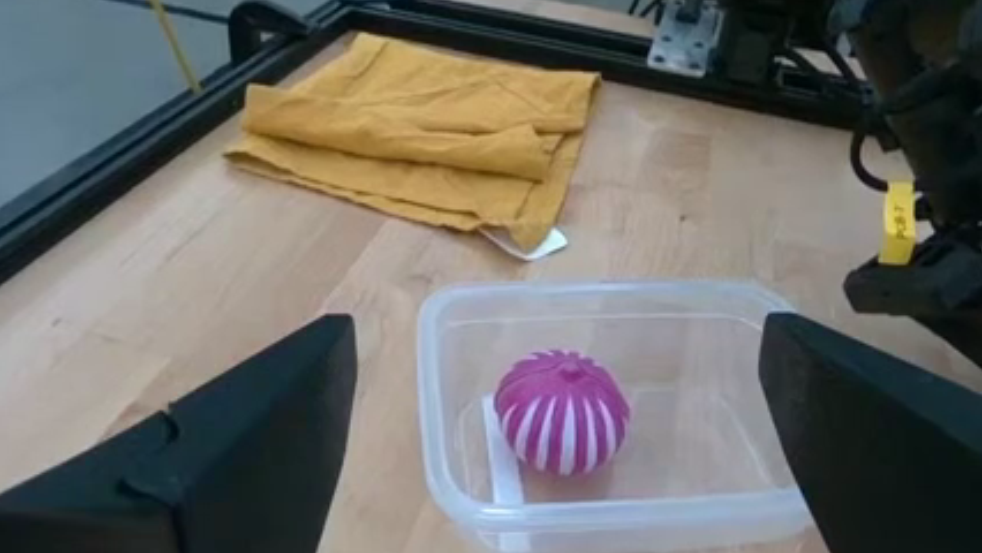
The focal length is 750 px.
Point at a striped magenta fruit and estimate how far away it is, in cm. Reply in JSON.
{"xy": [561, 399], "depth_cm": 30.5}
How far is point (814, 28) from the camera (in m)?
0.644
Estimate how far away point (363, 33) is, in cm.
70.3
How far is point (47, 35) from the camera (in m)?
2.664
